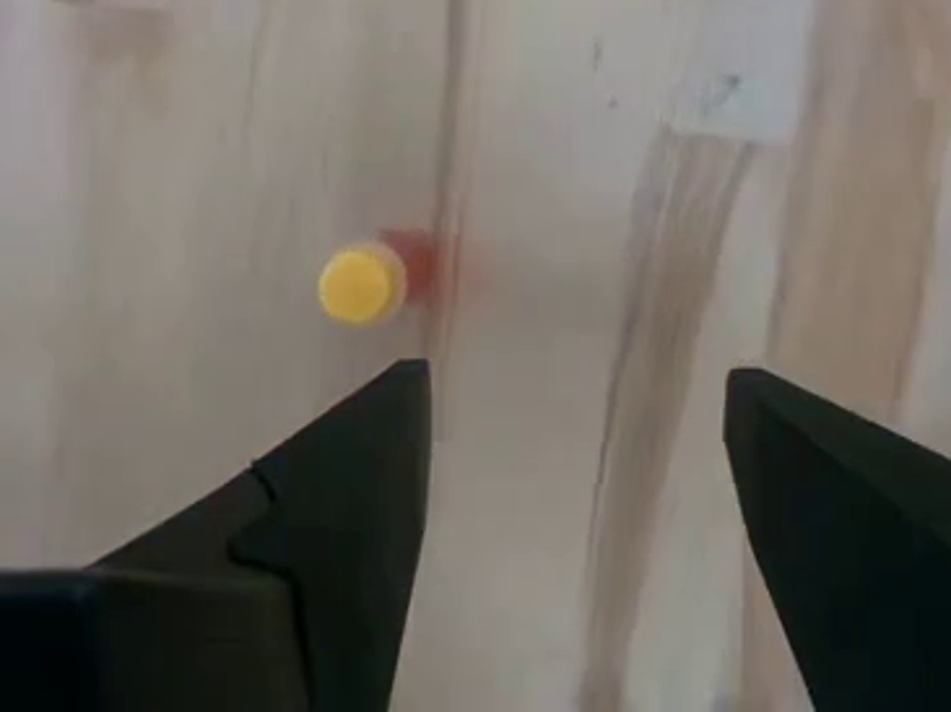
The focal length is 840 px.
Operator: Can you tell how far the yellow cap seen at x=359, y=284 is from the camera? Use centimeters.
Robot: 18.4
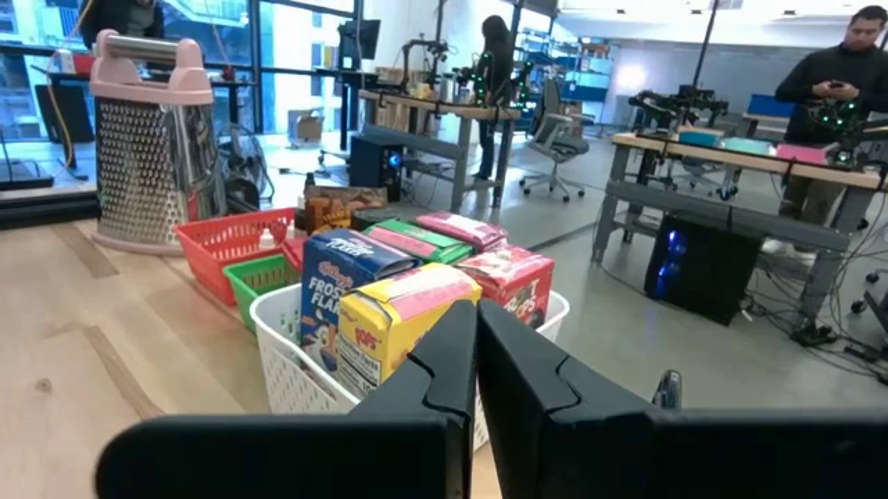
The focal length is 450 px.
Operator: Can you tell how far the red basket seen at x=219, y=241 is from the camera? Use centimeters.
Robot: 49.7
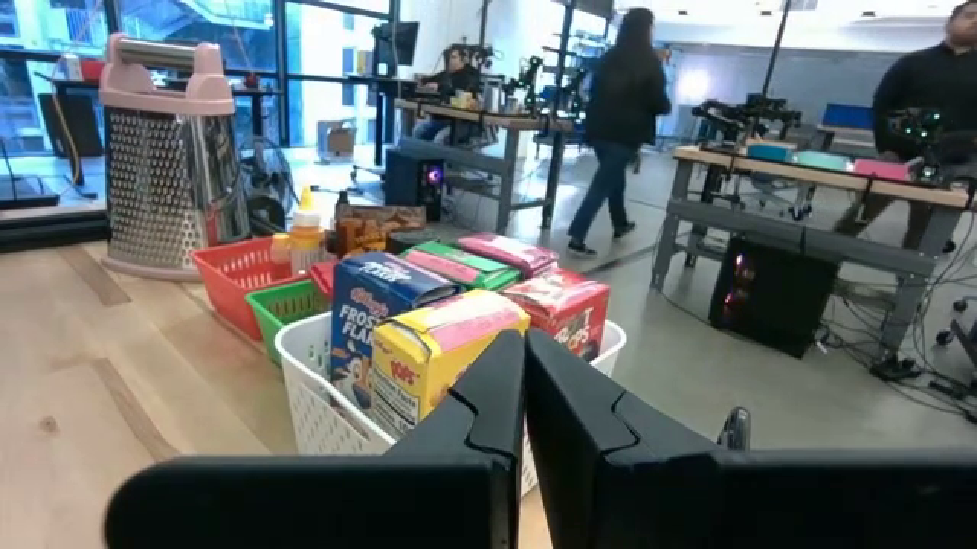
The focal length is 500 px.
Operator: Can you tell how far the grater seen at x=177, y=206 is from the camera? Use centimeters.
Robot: 53.1
